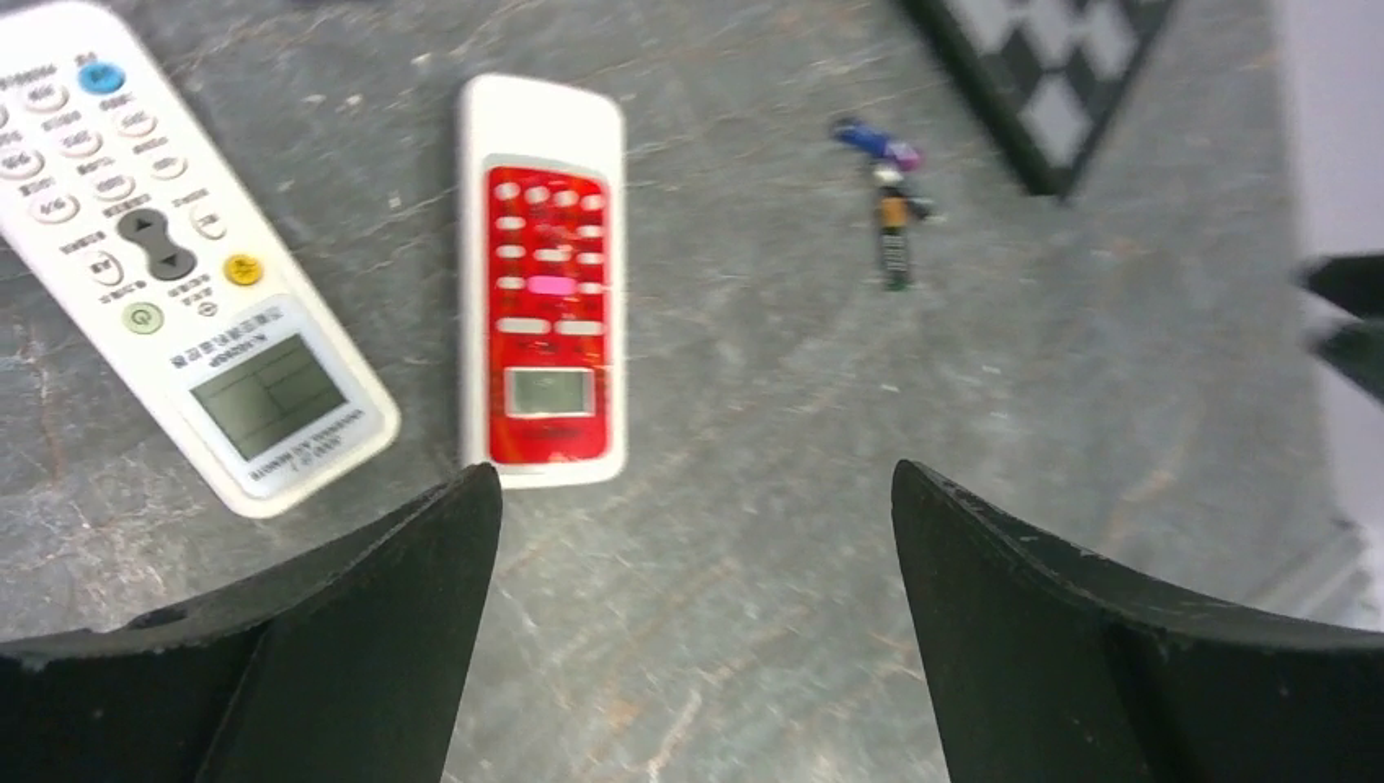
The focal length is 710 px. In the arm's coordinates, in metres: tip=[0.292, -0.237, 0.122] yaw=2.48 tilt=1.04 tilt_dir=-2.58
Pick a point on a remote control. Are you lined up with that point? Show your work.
Remote control: pixel (136, 229)
Spot straight below the gripper: (555, 468)
Error right in the image ≈ -0.109 m
Error up in the image ≈ 0.062 m
Image right, in the arm's axes = (cos(yaw), sin(yaw)) = (cos(2.48), sin(2.48)) = (-0.789, 0.614)
Image up, in the arm's axes = (-sin(yaw), cos(yaw)) = (-0.614, -0.789)
Move = error right × image right + error up × image up = -0.109 × (-0.789, 0.614) + 0.062 × (-0.614, -0.789) = (0.048, -0.116) m
New position = tip + move = (0.292, -0.237) + (0.048, -0.116) = (0.340, -0.353) m
Length of the move = √(0.048² + (-0.116)²) = 0.126 m
Lined up (within 0.02 m)? 0.126 ≥ 0.02, so no
